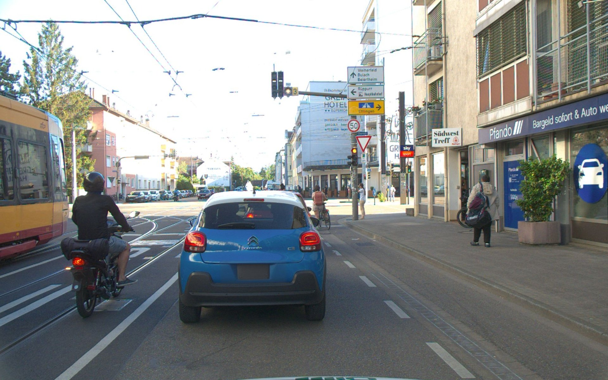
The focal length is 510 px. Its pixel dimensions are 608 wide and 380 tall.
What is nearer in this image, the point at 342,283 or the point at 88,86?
the point at 342,283

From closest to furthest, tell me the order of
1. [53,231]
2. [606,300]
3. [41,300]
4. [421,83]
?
[606,300], [41,300], [53,231], [421,83]

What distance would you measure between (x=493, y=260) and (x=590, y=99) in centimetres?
353

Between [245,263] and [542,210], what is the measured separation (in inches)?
332

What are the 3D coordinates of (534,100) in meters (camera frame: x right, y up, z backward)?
(5.16, 1.89, -11.71)

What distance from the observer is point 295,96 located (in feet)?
76.4

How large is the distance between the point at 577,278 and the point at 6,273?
9879 millimetres

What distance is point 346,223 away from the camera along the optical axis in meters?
22.0

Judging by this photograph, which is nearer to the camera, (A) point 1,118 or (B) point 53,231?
(A) point 1,118

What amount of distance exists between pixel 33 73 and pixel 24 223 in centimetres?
5225

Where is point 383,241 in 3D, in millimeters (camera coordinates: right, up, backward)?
(2156, -1516, -14896)

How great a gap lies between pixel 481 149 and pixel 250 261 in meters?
12.6

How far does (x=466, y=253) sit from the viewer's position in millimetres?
10604

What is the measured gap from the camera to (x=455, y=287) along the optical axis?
310 inches

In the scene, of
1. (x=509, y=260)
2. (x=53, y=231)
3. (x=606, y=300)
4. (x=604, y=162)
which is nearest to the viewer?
(x=606, y=300)

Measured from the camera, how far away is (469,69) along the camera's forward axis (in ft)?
55.6

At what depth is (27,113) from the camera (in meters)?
11.1

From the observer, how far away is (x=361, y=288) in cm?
814

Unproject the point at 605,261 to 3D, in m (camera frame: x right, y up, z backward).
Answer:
(5.15, -1.23, -8.89)

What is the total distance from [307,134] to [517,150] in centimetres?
5998

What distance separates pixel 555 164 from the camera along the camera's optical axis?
11264mm

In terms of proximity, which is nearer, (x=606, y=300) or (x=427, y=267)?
(x=606, y=300)

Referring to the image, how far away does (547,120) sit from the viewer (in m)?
11.4
